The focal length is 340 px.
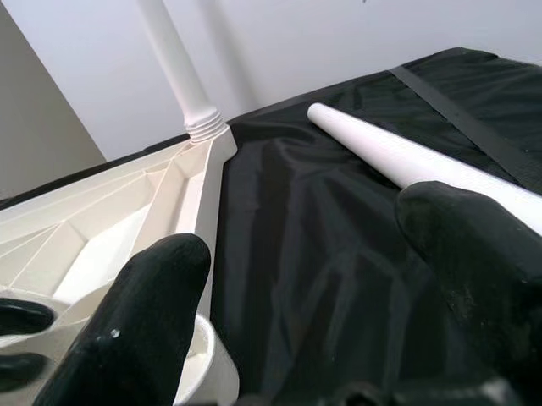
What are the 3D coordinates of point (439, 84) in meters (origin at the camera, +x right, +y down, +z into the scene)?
(0.214, -0.146, 0.433)

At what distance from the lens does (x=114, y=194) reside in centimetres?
38.9

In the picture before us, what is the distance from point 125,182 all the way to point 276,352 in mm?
301

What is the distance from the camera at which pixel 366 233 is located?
0.228 m

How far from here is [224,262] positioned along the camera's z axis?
24.7 centimetres

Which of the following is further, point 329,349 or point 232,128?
point 232,128

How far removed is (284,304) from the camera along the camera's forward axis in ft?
0.643

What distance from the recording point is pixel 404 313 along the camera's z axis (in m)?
0.164

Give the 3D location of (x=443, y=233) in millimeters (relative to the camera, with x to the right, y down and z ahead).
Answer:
(40, 8, 79)

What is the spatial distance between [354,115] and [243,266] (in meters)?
0.261

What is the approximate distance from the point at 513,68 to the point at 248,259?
408 mm

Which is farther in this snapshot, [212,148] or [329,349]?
[212,148]

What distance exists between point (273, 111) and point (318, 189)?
0.270 metres

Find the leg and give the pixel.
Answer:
(380, 148)

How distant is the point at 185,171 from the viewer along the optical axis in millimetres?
420

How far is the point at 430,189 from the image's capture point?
0.295 ft

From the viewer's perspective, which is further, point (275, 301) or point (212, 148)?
point (212, 148)

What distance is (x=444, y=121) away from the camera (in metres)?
0.350
